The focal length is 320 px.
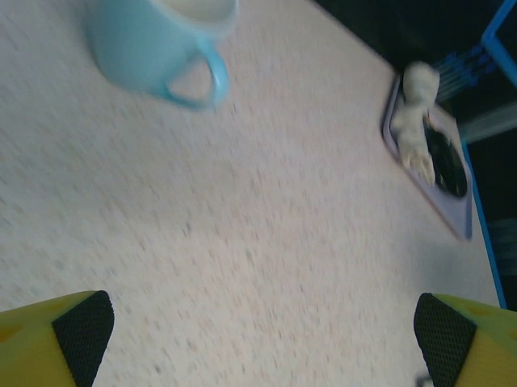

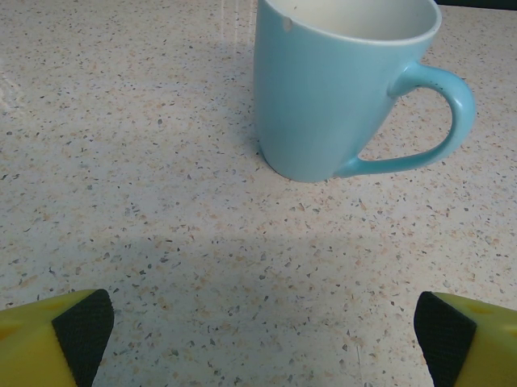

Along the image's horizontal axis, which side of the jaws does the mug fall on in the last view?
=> Right.
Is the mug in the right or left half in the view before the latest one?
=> Left.
